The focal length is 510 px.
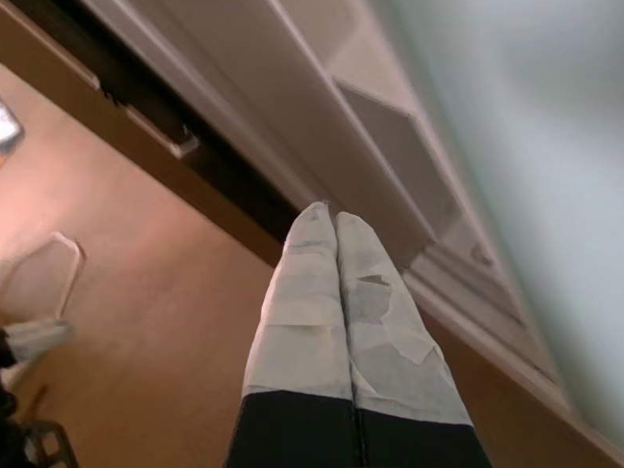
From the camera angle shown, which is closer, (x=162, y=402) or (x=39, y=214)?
(x=162, y=402)

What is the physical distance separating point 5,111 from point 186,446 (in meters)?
2.03

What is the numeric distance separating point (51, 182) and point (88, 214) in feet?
1.20

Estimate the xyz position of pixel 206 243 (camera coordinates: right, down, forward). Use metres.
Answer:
(-0.284, 0.027, 1.365)

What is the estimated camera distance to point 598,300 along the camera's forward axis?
34.3 cm

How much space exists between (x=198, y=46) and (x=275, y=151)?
0.560ft

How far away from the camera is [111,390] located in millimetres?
1285

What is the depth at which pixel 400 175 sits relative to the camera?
32.03 inches

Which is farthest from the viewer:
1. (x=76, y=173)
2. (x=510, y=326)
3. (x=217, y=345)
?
(x=76, y=173)

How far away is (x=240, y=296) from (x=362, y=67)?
763mm

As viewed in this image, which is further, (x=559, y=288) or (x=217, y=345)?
(x=217, y=345)

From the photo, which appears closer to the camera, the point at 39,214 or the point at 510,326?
the point at 510,326

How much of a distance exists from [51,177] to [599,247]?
206.8 centimetres

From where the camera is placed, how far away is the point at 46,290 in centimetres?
163.8

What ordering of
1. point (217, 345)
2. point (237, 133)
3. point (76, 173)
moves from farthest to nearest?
point (76, 173)
point (217, 345)
point (237, 133)

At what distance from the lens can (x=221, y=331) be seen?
3.938 feet

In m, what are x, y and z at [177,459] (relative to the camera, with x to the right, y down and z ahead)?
(-0.297, 0.501, 1.093)

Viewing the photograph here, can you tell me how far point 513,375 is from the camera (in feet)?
2.73

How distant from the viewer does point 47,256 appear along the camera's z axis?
172.7cm

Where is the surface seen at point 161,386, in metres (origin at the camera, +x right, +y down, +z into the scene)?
(-0.366, 0.373, 1.209)

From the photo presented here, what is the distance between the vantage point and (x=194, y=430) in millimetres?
1106

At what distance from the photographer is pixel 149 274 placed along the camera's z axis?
142.2 cm

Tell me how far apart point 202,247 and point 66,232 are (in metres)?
0.68
